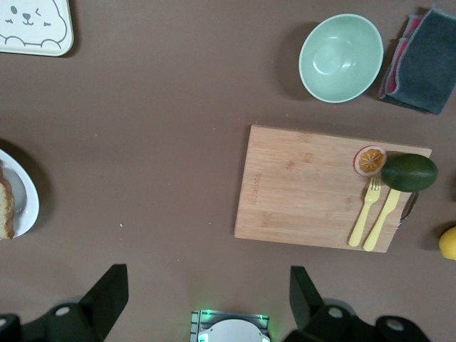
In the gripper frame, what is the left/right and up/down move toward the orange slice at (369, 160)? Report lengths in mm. right: 266 mm, then up: 42 mm
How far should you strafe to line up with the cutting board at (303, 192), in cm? right: 15 cm
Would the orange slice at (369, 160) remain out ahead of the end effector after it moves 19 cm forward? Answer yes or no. yes
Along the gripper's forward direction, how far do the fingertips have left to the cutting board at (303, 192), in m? about 0.36 m
